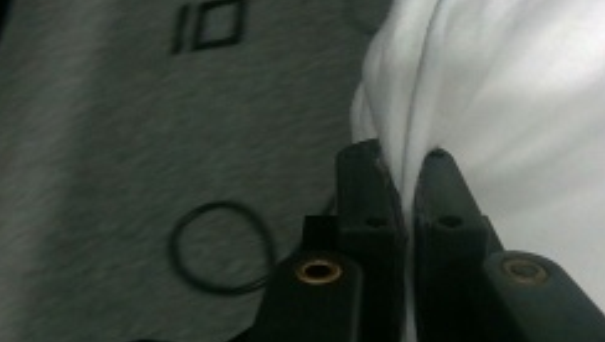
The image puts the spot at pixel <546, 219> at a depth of 7.5 inches.
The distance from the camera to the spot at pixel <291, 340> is 2.4 inches.
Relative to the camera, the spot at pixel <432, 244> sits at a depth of 3.0 inches.
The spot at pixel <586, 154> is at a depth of 7.4 inches.
